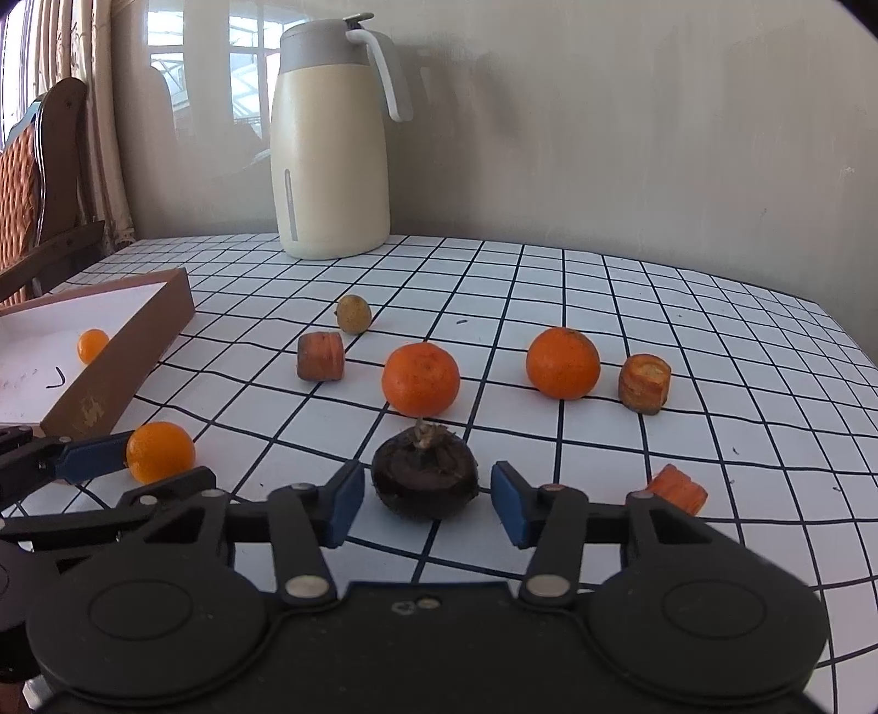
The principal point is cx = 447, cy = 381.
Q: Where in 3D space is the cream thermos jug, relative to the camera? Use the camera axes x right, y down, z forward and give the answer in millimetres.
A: (-106, -257, 358)
